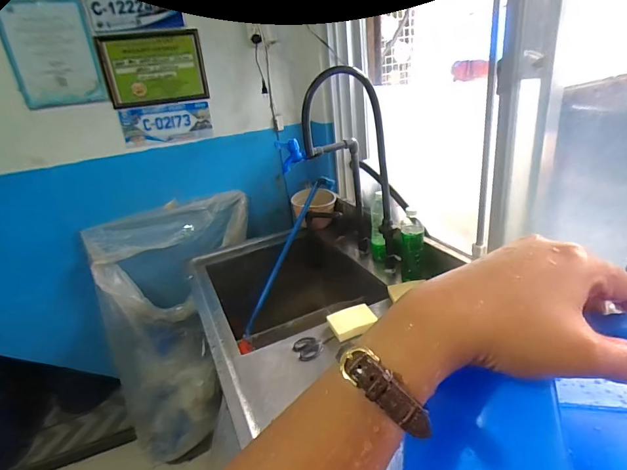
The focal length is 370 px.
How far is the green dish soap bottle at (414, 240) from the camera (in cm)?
96.3
